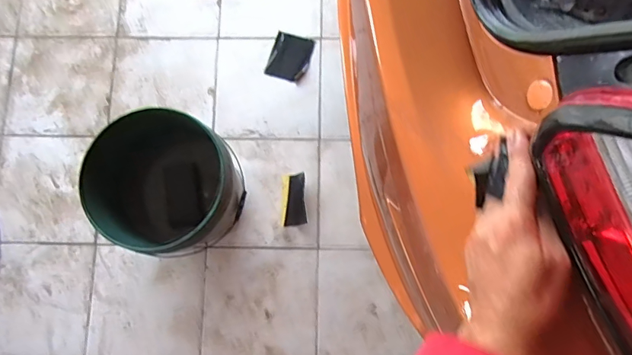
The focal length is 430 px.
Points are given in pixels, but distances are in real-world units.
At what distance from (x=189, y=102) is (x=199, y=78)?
0.251 feet

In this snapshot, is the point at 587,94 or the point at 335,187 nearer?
the point at 587,94

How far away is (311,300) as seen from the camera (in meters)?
1.11

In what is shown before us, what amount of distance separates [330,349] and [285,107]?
65.9cm

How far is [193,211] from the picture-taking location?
99.3cm

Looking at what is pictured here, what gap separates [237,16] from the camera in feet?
4.09

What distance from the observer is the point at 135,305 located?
112.8cm

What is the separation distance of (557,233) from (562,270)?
0.101ft

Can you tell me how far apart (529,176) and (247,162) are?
898 millimetres

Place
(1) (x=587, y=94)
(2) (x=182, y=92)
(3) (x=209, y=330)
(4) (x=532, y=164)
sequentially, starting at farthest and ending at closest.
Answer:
1. (2) (x=182, y=92)
2. (3) (x=209, y=330)
3. (4) (x=532, y=164)
4. (1) (x=587, y=94)

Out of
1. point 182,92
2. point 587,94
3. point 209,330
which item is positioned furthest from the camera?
point 182,92

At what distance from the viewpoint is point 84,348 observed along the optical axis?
1.12 metres

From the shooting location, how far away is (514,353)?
0.32 metres

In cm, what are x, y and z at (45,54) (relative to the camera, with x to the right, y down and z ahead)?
(-78.9, -35.9, 124.5)

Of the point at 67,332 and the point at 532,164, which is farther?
the point at 67,332

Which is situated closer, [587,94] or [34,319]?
[587,94]

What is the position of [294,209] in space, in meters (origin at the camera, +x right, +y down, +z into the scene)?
(-0.058, 0.086, 1.139)

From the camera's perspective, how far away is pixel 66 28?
4.122 ft

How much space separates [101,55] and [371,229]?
3.208ft

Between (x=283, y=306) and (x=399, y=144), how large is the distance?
2.431 ft

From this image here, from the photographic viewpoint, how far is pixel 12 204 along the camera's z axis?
1.17 metres

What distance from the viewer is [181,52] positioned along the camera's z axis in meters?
1.24

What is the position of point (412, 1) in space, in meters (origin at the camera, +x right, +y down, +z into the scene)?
(0.117, -0.214, 0.519)
